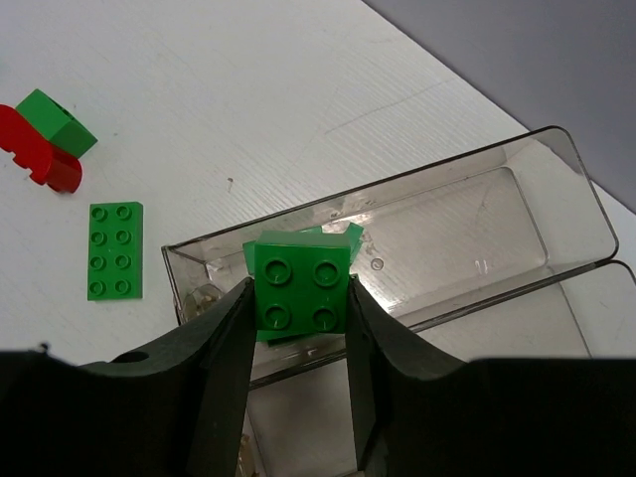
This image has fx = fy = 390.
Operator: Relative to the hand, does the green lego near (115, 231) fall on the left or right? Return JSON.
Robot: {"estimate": "left"}
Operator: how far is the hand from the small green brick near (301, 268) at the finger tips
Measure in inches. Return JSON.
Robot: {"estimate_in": 0.5}
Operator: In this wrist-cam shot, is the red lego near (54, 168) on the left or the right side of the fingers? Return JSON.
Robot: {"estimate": "left"}
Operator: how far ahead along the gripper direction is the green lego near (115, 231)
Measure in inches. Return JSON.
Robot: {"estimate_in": 3.3}
